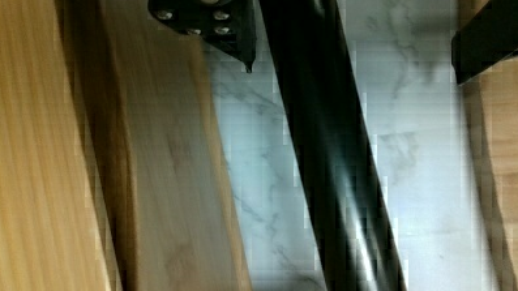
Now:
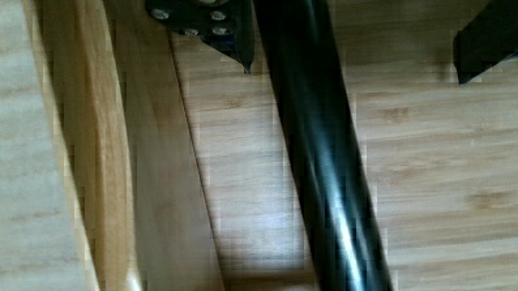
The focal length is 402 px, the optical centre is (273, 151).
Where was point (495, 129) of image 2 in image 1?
out of view
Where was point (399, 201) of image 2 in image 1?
out of view
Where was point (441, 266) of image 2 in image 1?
out of view
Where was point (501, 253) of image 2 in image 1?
out of view
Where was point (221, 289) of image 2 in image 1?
out of view
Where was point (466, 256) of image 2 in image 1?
out of view
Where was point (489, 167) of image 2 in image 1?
out of view
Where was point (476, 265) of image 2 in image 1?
out of view
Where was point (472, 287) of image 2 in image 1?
out of view
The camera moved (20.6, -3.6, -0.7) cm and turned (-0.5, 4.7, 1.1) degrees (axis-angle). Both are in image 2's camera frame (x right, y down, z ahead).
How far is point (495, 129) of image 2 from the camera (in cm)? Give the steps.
Same point in image 1: out of view, so can't triangulate
Depth by eye ~ 19.3 cm
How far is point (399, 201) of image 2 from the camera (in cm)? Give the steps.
Same point in image 1: out of view, so can't triangulate
Depth by eye ~ 19.3 cm
